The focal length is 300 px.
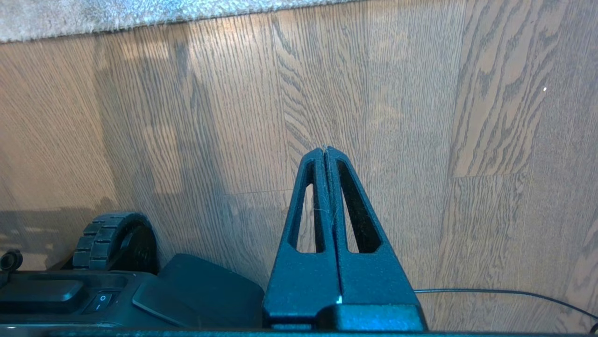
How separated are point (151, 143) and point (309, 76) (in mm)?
274

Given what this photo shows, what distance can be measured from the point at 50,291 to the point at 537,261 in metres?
0.74

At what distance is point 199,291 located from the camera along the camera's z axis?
1.509 ft

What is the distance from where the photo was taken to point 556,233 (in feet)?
1.70

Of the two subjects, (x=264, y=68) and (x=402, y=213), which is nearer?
(x=264, y=68)

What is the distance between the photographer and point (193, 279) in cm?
47.5

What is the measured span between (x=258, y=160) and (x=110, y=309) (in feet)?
0.88

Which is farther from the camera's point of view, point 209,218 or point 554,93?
point 209,218

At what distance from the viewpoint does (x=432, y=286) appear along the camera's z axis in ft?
1.87

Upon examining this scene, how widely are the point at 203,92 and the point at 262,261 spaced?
0.32 metres

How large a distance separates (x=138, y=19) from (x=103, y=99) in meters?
0.14

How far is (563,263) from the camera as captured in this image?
21.39 inches

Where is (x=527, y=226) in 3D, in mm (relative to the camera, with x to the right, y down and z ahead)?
(388, 94, 512)

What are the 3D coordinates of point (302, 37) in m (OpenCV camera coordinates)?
(0.003, -0.180, 0.405)

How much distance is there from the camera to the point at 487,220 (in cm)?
50.7

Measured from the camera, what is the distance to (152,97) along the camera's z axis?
0.45 meters

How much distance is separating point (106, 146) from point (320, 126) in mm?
348

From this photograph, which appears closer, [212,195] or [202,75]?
[202,75]

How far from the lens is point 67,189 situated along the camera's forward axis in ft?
1.72

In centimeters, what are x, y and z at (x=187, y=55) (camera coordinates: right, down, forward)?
(-15.9, -16.3, 42.2)

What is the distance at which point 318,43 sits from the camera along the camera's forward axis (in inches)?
16.03
